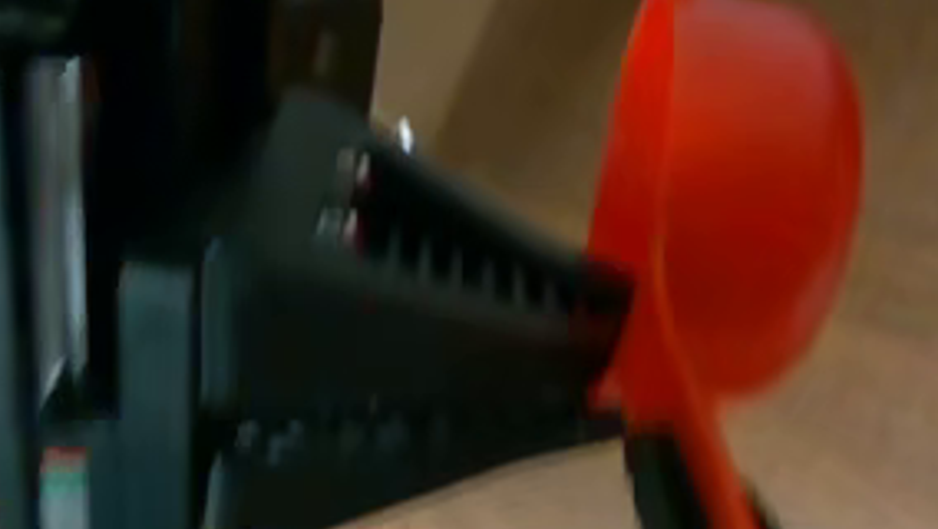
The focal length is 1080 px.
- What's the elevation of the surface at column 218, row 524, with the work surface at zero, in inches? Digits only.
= 10.1
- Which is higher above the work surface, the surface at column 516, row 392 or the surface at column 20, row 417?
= surface at column 20, row 417
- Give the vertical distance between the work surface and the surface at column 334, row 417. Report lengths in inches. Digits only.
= 9.8
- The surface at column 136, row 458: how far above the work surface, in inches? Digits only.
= 10.7
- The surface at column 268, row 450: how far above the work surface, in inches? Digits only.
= 10.1
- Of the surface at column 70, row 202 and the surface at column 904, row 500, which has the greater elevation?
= surface at column 70, row 202
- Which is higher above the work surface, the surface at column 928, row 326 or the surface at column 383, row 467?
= surface at column 383, row 467
